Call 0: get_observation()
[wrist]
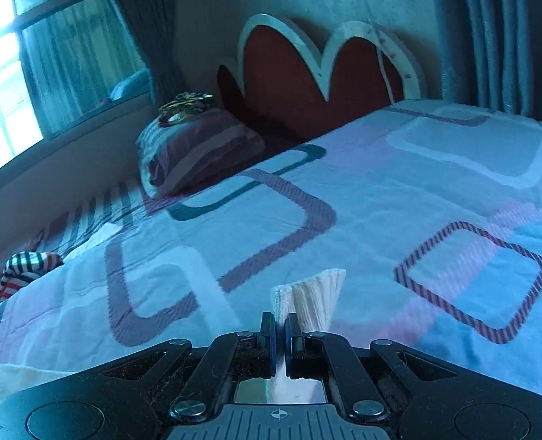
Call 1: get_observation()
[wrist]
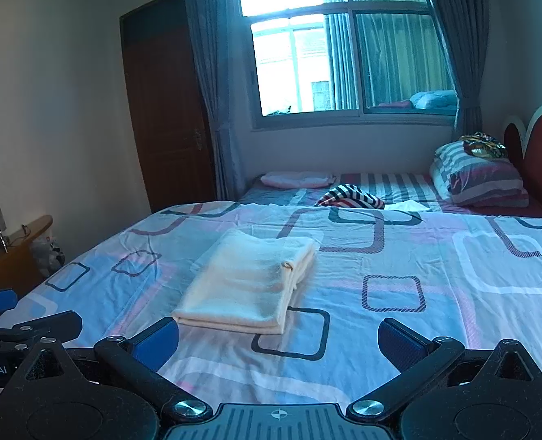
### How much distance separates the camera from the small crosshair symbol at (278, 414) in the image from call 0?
5.2 centimeters

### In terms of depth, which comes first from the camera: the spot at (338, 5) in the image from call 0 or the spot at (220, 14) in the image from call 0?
The spot at (338, 5) in the image from call 0

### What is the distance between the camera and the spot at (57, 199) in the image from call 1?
209.4 centimeters

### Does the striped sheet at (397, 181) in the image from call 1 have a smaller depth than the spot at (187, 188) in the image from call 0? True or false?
False

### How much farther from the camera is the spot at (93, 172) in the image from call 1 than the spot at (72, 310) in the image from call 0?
213.8 centimeters

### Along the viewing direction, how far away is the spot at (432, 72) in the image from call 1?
201.3 centimeters

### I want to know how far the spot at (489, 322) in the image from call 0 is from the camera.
15.3 centimeters

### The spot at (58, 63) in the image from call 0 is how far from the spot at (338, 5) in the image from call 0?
178.1 centimeters

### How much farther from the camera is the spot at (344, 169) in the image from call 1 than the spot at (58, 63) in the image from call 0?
84.8 centimeters

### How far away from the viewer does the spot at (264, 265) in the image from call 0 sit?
26.7 centimeters

